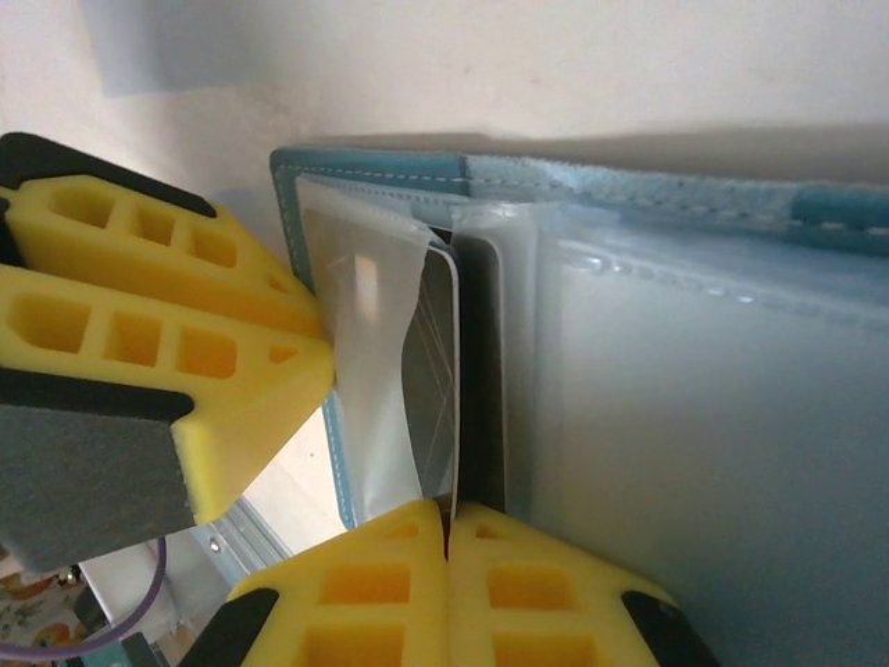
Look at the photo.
Q1. How far would the fingers have to move in a straight line to touch the dark credit card seen at (434, 348)?
A) 1.7 cm B) 6.0 cm C) 11.4 cm D) 3.2 cm
A1. D)

